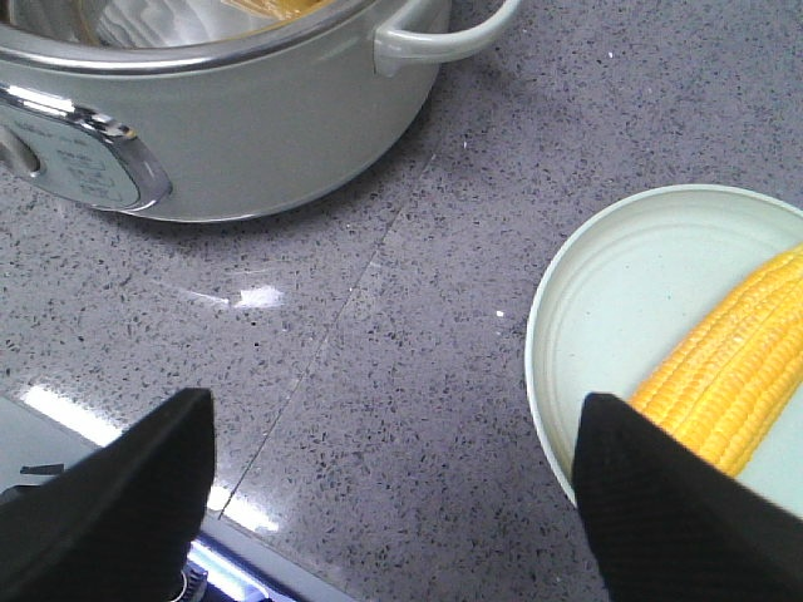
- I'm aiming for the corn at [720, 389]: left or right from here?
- Right, I think.
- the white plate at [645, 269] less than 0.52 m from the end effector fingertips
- yes
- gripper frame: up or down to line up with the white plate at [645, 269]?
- Go down.
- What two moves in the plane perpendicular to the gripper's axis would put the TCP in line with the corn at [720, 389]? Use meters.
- It's 0.140 m to the right and 0.069 m down in the gripper's frame.
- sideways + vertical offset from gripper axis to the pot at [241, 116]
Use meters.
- In the end effector's frame, pointing the fingers straight at the pot at [241, 116] calls for a shift of 0.055 m to the left and 0.046 m up.
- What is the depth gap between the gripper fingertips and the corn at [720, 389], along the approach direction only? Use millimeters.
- Estimated 133 mm.
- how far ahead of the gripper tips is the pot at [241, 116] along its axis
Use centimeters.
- 12.9 cm.
